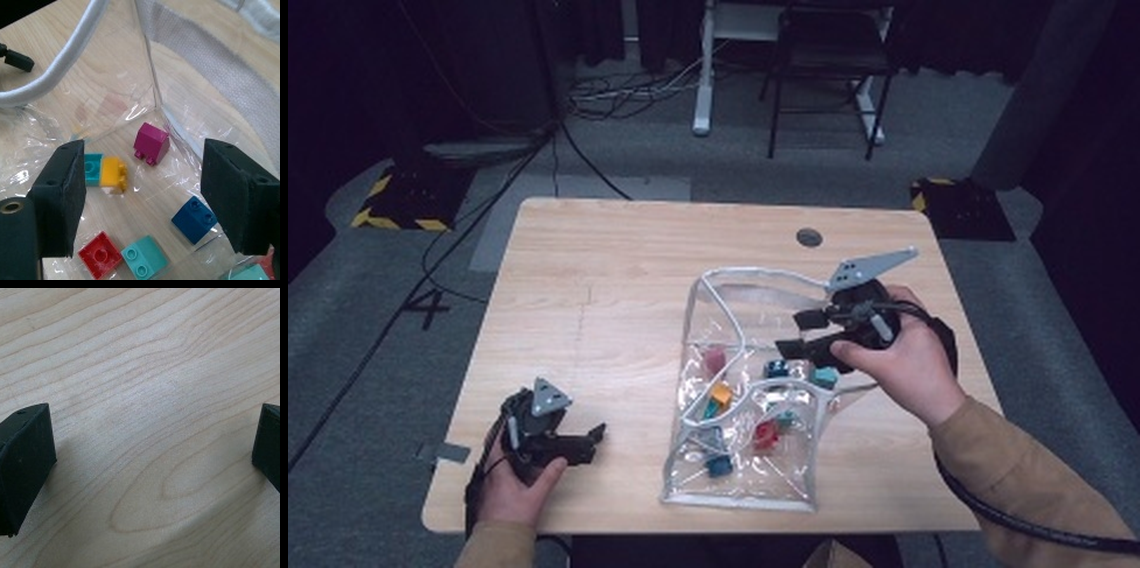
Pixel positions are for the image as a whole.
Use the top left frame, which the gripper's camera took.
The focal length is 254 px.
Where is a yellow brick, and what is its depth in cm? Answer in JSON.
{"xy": [113, 174], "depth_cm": 26.3}
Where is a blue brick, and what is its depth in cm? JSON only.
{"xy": [193, 217], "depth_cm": 23.5}
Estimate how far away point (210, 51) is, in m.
0.171
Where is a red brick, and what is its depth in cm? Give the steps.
Position in the image: (100, 252)
Endpoints: (87, 266), (114, 246)
Apparent size = √((114 − 87)² + (266 − 246)²) = 34 px
Real size ≈ 3.1 cm
Distance = focal length × real size / apparent size = 254 × 3.1 / 34 = 23.2 cm
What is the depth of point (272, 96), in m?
0.147
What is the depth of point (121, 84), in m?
0.361
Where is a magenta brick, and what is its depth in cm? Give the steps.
Position in the image: (152, 142)
Endpoints: (136, 137), (165, 152)
Apparent size = √((165 − 136)² + (152 − 137)²) = 33 px
Real size ≈ 3.7 cm
Distance = focal length × real size / apparent size = 254 × 3.7 / 33 = 28.5 cm
